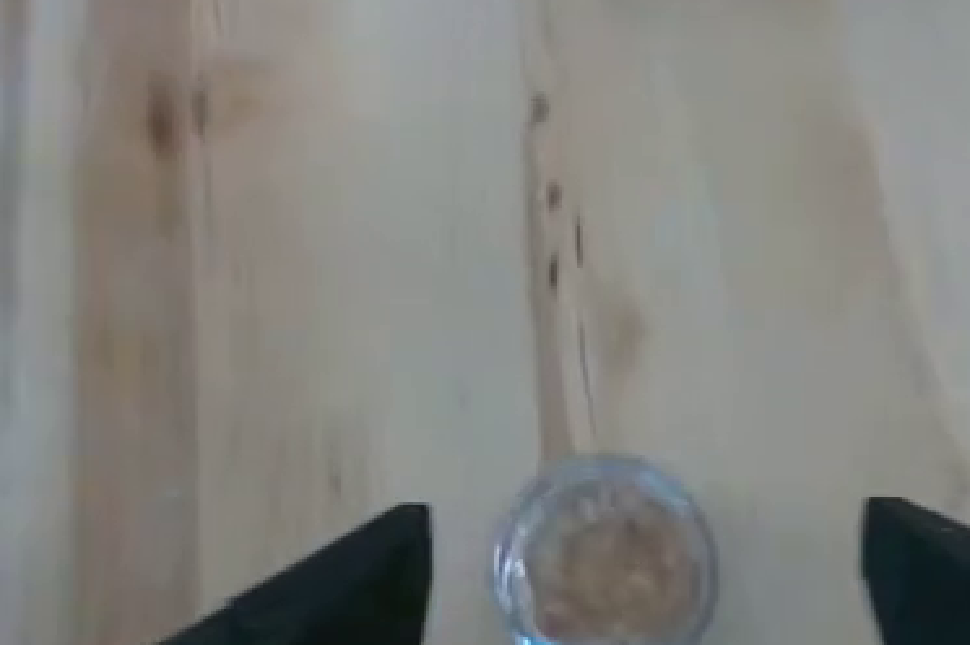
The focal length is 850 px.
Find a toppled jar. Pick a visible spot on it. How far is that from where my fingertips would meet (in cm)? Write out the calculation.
Where the fingertips would meet: pixel (640, 536), depth ~ 11.0 cm
Toppled jar: pixel (604, 563), depth ~ 19.8 cm
Ahead = object depth - fingertip depth = 19.8 - 11.0 = 8.8 cm
Right of the fingertips ~ 0.0 cm
Down from the fingertips ~ 2.2 cm
Total distance = sqrt(ahead**2 + right**2 + down**2) = sqrt(8.8**2 + 0.0**2 + 2.2**2) = 9.1 cm
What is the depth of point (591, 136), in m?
0.230
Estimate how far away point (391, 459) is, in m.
0.204
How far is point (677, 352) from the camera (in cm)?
21.4
